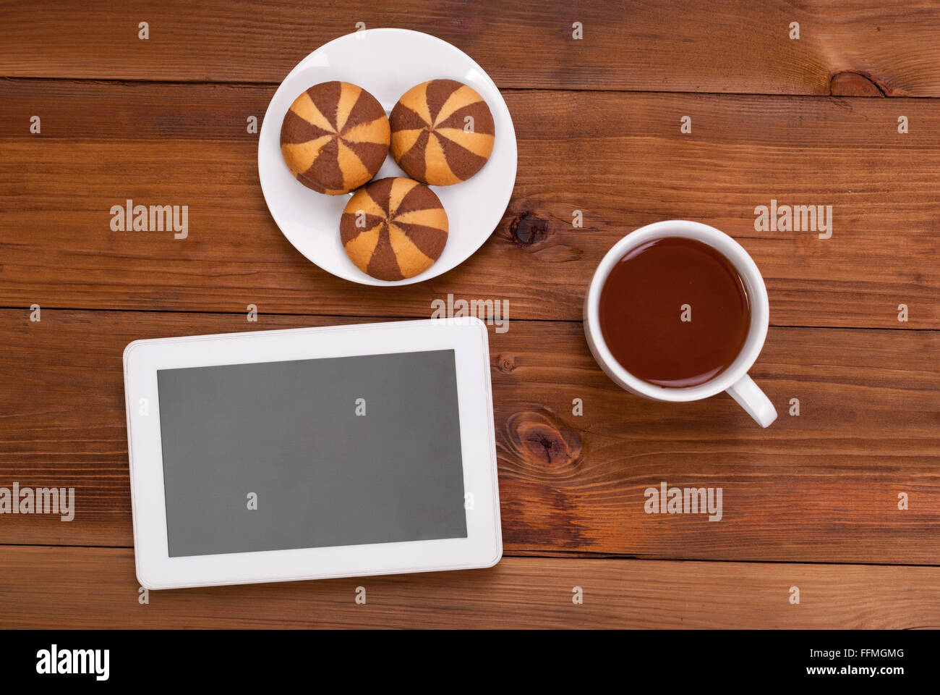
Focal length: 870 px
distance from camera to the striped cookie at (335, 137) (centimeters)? 42.9 centimeters
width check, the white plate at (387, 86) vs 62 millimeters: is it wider yes
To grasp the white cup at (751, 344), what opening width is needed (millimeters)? 88 millimeters
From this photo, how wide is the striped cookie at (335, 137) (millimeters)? 56 millimeters
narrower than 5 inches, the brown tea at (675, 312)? yes
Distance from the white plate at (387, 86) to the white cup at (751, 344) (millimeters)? 227 millimeters
